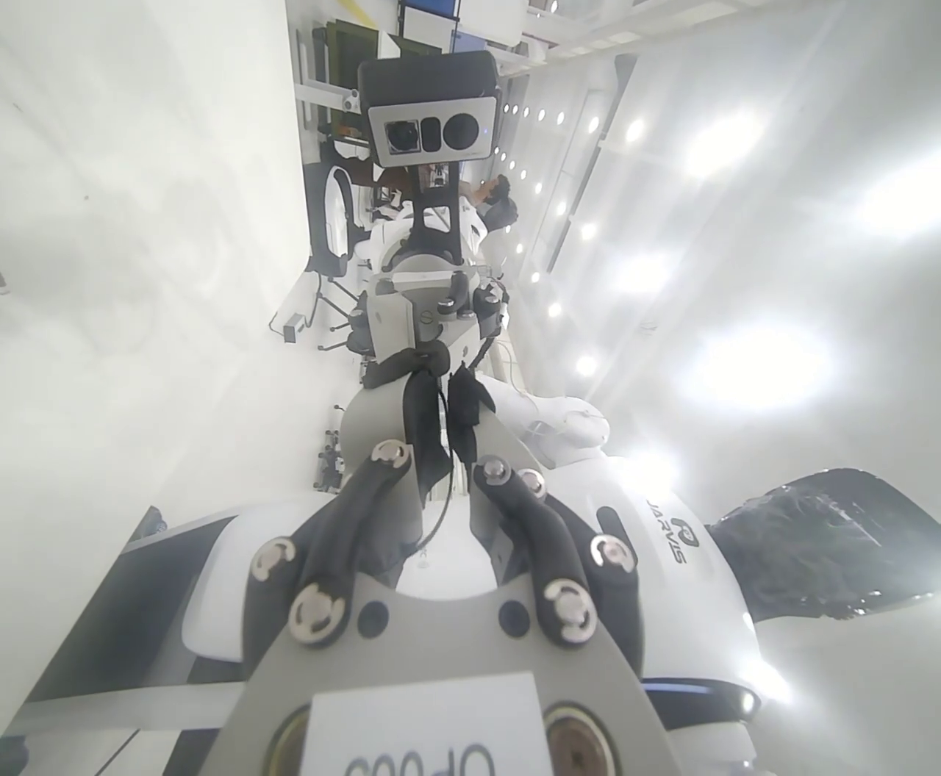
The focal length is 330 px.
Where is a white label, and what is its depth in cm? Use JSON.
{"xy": [481, 726], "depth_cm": 4.5}
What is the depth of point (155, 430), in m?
0.292
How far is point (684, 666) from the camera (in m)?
0.313
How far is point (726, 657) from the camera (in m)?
0.321
